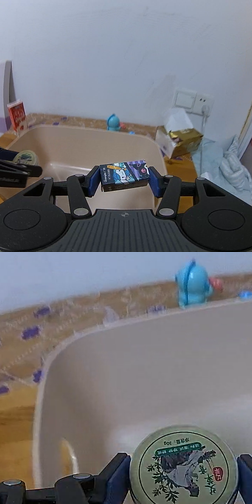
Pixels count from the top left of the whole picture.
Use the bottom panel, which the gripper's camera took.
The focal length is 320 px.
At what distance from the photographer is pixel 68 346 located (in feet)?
0.71

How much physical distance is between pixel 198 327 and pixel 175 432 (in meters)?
0.12

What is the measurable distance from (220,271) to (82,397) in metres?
0.39

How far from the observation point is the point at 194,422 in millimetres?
292

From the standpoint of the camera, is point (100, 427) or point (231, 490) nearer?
point (231, 490)

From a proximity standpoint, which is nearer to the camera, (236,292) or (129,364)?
(129,364)

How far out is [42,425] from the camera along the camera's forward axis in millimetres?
170

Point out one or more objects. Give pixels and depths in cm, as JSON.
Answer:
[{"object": "round tin", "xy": [183, 478], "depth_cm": 12.6}]

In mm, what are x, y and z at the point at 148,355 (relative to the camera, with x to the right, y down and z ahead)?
(17, -17, 246)

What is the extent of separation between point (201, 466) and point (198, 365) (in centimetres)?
14.5

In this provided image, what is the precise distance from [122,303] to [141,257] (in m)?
0.08

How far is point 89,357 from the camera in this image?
0.23 m

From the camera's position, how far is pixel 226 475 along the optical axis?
0.12 m

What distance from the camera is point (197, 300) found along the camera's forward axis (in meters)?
0.42

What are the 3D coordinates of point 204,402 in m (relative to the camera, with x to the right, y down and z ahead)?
(0.073, 0.023, 0.291)

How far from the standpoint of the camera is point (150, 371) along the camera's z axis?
0.841 feet

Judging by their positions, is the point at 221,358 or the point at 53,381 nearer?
the point at 53,381

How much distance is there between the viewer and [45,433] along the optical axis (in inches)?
6.70
